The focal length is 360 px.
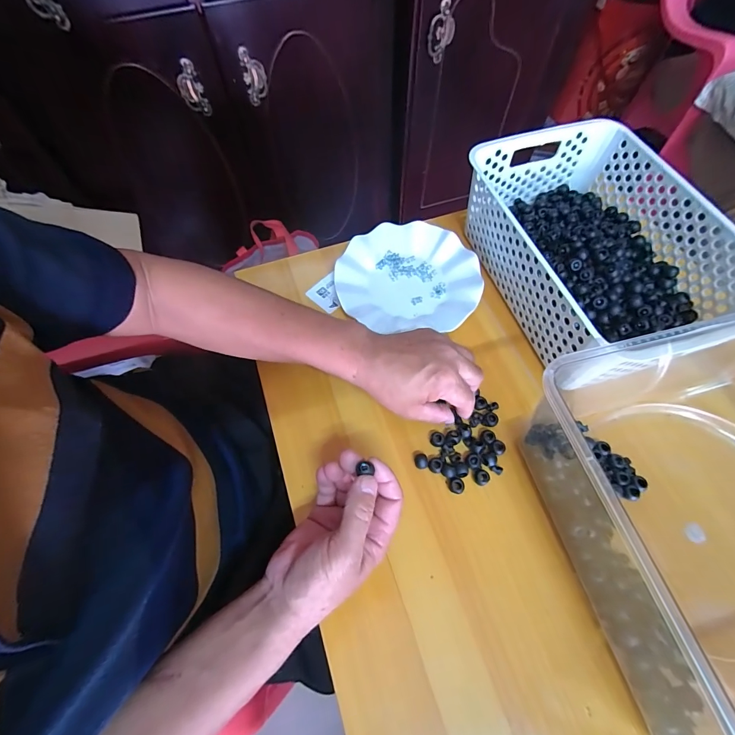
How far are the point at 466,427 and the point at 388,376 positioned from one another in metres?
0.110

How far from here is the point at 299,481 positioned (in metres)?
0.370

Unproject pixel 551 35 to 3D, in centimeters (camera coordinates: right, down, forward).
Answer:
(37.3, -67.3, 72.6)

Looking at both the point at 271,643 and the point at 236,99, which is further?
the point at 236,99

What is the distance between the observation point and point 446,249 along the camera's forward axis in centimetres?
48.4

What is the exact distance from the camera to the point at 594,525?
1.061ft

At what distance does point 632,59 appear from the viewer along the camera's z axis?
1.126 meters

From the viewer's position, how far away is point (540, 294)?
0.371 meters

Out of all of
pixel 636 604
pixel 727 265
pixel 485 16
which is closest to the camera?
pixel 636 604

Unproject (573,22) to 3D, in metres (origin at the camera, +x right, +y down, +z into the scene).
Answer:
(0.419, -0.702, 0.727)

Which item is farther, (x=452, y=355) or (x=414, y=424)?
(x=414, y=424)

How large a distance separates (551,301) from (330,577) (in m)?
0.318

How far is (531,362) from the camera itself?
426 millimetres

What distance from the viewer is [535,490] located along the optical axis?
14.30 inches

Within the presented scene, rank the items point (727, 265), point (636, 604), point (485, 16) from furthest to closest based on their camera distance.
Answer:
point (485, 16) > point (727, 265) > point (636, 604)

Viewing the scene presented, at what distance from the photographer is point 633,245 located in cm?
43.5

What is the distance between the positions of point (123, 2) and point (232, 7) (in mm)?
156

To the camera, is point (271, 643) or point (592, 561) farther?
point (592, 561)

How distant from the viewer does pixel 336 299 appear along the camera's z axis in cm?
47.3

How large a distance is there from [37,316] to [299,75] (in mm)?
689

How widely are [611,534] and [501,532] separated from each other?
96 mm

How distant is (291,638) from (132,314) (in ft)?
0.950

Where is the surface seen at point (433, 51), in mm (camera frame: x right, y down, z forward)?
(125, -597, 677)
